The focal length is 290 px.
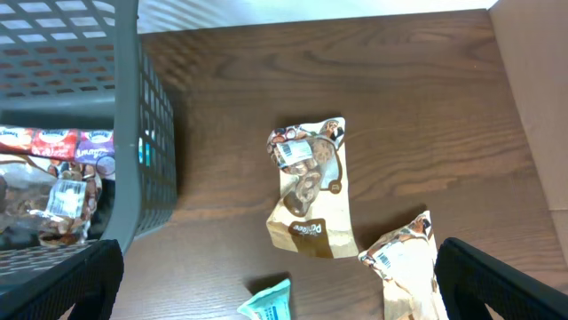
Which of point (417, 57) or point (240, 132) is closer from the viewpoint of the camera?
point (240, 132)

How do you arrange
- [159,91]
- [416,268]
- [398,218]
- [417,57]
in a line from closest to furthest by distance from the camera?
[159,91]
[416,268]
[398,218]
[417,57]

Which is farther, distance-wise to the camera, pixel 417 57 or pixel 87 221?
pixel 417 57

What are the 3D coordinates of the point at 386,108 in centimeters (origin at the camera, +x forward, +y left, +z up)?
(52.8, -19.3, 9.3)

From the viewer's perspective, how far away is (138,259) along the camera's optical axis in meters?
0.453

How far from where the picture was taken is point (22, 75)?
1.316 ft

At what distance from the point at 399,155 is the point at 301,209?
0.686ft

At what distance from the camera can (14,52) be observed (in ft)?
1.174

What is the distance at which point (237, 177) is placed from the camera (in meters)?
0.488

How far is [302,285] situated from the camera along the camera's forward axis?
1.503 ft

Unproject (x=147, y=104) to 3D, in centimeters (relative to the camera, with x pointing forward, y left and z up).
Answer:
(31.3, 14.6, 5.9)

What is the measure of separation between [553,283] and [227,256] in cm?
54.4

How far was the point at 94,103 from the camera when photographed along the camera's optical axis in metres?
0.477

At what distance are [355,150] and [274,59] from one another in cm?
22.5

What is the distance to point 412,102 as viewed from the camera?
533mm

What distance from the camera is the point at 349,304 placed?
0.456m

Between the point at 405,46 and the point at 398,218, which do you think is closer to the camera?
the point at 398,218

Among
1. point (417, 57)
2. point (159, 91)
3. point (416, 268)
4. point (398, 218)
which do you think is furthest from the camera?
point (417, 57)

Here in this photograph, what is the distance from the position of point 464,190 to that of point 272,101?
37.4 centimetres

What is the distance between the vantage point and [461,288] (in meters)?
0.082

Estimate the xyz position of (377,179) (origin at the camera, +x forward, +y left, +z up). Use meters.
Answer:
(0.500, -0.167, -0.036)

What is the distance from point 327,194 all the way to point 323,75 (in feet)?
0.724

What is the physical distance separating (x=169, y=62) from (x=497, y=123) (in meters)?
0.620
